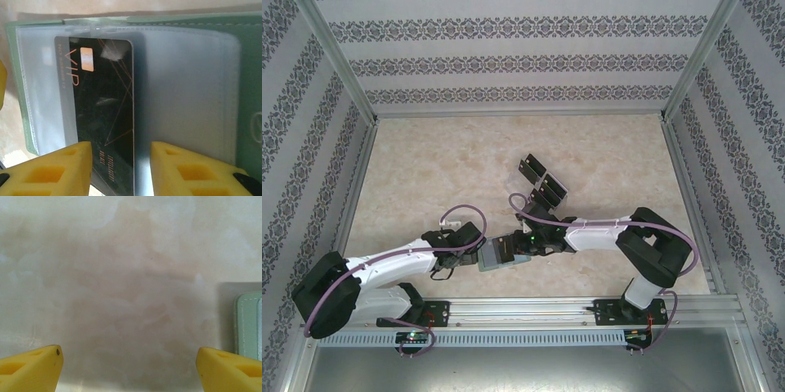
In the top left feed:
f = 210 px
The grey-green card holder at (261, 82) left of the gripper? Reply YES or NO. NO
